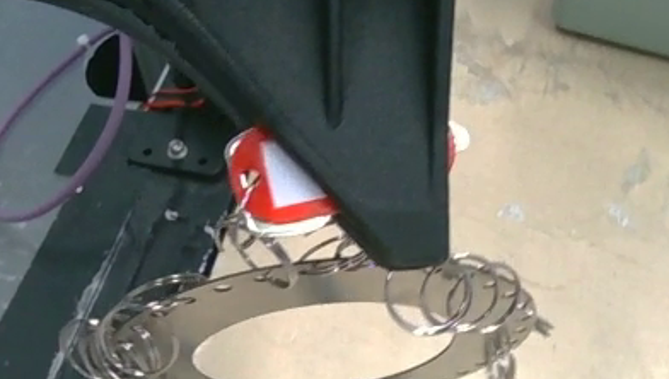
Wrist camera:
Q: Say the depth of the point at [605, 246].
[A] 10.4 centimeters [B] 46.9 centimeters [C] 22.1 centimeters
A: B
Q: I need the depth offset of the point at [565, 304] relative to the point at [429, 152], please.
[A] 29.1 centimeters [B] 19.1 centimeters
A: A
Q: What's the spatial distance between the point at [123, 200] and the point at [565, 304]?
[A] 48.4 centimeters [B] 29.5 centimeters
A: B
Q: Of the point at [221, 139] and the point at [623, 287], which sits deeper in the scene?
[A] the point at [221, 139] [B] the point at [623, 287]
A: A
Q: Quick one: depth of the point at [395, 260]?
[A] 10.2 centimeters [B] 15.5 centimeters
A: B
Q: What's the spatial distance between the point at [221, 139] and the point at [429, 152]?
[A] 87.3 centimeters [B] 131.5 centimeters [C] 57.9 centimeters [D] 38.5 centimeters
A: D
